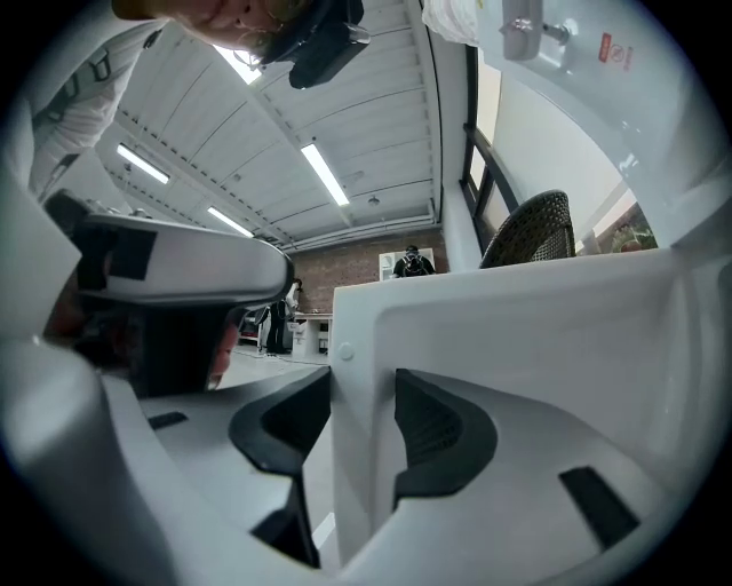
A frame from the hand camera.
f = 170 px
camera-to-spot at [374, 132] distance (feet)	5.9
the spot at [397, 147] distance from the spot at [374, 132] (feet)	1.3
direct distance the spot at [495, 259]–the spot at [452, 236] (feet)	8.0
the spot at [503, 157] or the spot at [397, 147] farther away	spot at [397, 147]
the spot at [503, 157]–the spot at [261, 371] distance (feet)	9.3
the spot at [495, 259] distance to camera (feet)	0.8
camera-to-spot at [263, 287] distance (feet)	0.2
